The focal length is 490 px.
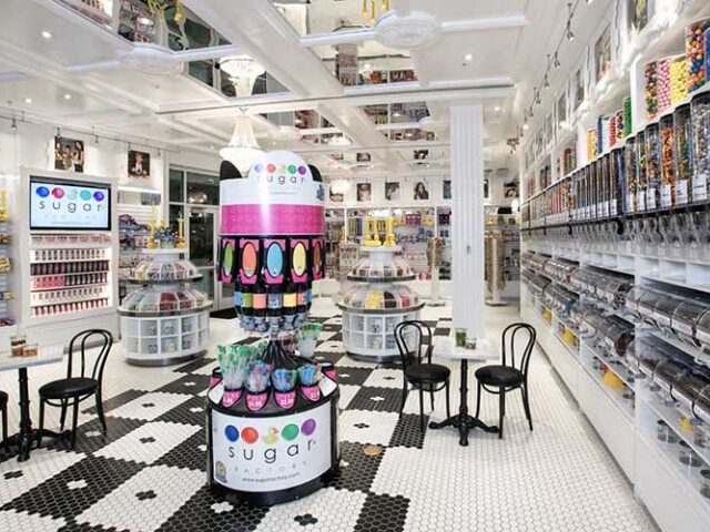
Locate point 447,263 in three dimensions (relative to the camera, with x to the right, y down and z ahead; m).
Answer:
(2.51, -0.08, 13.13)

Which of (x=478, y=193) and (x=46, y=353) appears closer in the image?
(x=46, y=353)

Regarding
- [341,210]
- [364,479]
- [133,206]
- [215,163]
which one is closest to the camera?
[364,479]

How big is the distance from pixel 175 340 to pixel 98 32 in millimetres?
3774

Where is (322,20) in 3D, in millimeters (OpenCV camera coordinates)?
(-347, -2633, 5252)

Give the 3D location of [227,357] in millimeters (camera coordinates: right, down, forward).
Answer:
(-822, 594, 3205)

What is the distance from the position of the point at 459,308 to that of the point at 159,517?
4.56m

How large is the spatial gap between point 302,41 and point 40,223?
4.86 meters

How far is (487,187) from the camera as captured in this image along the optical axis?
1361 cm

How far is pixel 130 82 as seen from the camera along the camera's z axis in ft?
19.6

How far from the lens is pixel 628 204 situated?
296 cm

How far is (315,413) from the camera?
10.7 ft

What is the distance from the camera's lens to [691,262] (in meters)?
2.36

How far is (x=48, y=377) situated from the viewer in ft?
20.1

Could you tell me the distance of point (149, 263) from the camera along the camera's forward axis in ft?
22.8

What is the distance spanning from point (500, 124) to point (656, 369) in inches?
250

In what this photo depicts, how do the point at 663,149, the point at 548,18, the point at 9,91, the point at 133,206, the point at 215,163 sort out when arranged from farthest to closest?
the point at 215,163
the point at 133,206
the point at 9,91
the point at 548,18
the point at 663,149

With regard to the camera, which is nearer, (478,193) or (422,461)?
(422,461)

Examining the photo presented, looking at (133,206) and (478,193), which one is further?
(133,206)

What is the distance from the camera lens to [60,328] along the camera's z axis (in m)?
7.34

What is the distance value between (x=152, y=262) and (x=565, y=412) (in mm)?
5571

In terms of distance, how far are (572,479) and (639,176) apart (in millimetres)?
2105

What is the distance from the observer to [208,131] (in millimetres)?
8433
